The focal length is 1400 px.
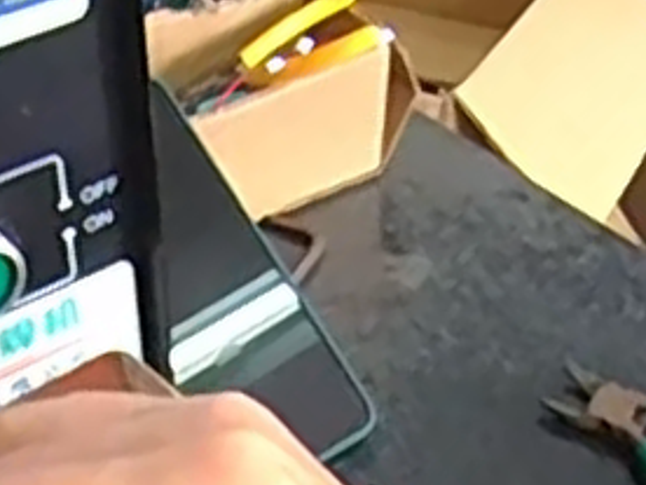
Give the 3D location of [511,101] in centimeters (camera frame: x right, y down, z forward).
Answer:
(18.2, -13.6, 135.4)

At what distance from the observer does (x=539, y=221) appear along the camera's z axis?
0.65 meters

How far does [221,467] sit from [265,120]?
42.2 centimetres

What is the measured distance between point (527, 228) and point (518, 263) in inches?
1.06

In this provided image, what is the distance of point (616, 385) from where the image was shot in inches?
21.69

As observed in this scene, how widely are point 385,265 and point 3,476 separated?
391 millimetres

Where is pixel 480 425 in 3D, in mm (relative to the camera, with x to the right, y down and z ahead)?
(61, 70, 542)

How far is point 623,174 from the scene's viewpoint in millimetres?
1346

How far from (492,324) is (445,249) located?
0.06m

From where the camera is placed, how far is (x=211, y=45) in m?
0.65

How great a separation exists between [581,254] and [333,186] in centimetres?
12.2

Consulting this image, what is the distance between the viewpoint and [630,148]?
134.4 centimetres

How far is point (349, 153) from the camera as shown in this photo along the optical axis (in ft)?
2.20

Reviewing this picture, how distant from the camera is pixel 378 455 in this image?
530mm

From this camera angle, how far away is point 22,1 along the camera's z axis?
36.4 centimetres

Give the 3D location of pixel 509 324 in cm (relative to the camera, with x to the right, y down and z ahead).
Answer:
(7.8, 3.4, 59.2)

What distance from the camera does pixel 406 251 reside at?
0.63 m
